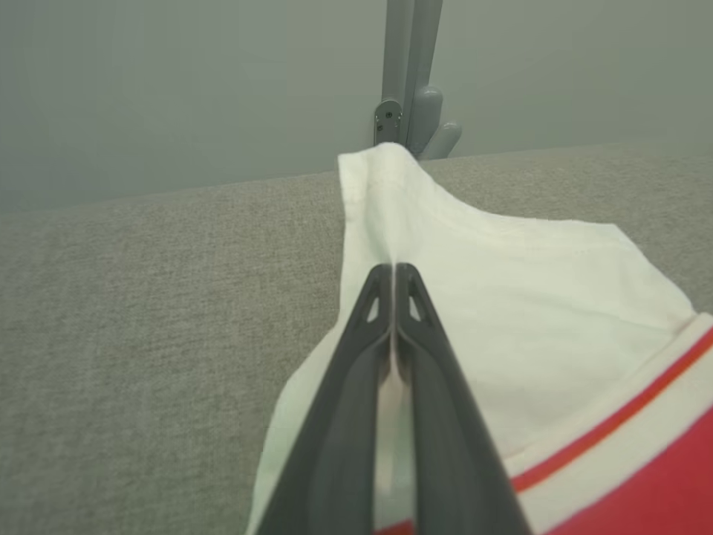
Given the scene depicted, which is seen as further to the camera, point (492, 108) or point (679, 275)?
point (492, 108)

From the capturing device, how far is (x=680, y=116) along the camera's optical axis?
537mm

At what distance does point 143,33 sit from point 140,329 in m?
0.347

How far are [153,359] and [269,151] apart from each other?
39.2 cm

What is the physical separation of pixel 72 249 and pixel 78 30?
30.7 centimetres

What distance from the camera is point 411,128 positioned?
0.476 m

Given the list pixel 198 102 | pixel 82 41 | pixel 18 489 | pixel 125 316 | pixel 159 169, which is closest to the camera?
pixel 18 489

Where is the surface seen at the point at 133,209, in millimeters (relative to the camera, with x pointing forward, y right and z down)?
(169, -101, -26)

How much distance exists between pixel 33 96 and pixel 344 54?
1.049ft

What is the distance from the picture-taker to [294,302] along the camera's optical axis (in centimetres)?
13.3

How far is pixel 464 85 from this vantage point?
44.9 centimetres

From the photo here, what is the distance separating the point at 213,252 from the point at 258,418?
0.072 m

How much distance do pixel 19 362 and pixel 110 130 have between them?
380 millimetres

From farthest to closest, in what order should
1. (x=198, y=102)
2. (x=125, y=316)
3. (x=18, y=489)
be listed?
(x=198, y=102), (x=125, y=316), (x=18, y=489)

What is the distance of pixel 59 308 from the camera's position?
132 mm

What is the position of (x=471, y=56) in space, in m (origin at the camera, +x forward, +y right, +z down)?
(0.421, 0.141, -0.257)

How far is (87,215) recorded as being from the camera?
16.7cm

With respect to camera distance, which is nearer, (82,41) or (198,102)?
(82,41)

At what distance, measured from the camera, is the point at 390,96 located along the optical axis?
0.434 metres

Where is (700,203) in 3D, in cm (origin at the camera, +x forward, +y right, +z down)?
(17.7, 18.6, -3.5)

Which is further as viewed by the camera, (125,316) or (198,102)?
(198,102)

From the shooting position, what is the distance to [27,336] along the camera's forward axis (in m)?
0.125

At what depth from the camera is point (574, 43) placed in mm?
421
